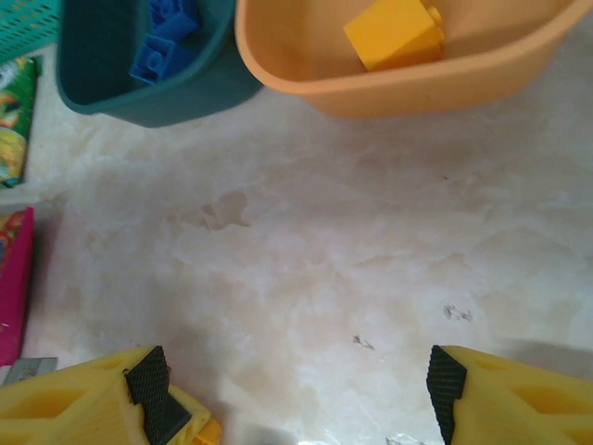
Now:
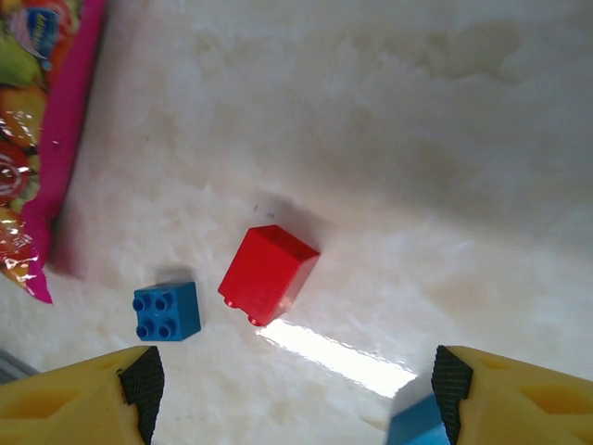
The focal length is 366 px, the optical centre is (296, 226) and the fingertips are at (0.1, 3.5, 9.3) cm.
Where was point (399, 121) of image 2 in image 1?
[197, 262]
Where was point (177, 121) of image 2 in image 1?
[81, 291]
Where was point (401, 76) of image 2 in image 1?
[194, 233]
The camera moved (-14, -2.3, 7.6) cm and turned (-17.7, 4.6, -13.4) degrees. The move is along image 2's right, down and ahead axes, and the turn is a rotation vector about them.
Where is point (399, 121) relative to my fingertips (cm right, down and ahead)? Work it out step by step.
In image 1: (197, 262)
Lens distortion: small
With the camera's turn undone = (197, 262) rotated by (17.7, -4.6, 13.4) degrees = (169, 119)
Disparity in x = 169 - 399 = -230 px
Pixels from centre = 169 - 296 = -127 px
Depth = (focal length · move right - pixels from centre · move ahead) / disparity = (366 · (-14) - (-127) · 7.6) / (-230) = (-5124 - (-965.2)) / (-230) = -4158.8 / (-230) = 18.1 cm
Right of the camera = (x - centre x) · depth / focal length = (399 - 296) · 18.1 / 366 = 5.1 cm
Down from the camera = (y - centre y) · depth / focal length = (121 - 226) · 18.1 / 366 = -5.2 cm
From the fingertips = (right, down, depth) - fingertips = (5.1, -5.2, 18.1) - (0.1, 3.5, 9.3) = (5.0, -8.7, 8.8) cm
Would closing now pinch that exact spot? no
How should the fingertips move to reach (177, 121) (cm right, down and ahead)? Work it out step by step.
In image 1: (81, 291)
Lens distortion: small
With the camera's turn undone = (81, 291) rotated by (17.7, -4.6, 13.4) degrees = (40, 119)
Disparity in x = 40 - 177 = -137 px
Pixels from centre = 40 - 296 = -256 px
Depth = (focal length · move right - pixels from centre · move ahead) / disparity = (366 · (-14) - (-256) · 7.6) / (-137) = (-5124 - (-1945.6)) / (-137) = -3178.4 / (-137) = 23.2 cm
Right of the camera = (x - centre x) · depth / focal length = (177 - 296) · 23.2 / 366 = -7.5 cm
Down from the camera = (y - centre y) · depth / focal length = (121 - 226) · 23.2 / 366 = -6.7 cm
From the fingertips = (right, down, depth) - fingertips = (-7.5, -6.7, 23.2) - (0.1, 3.5, 9.3) = (-7.6, -10.2, 13.9) cm
Would closing now pinch that exact spot? no
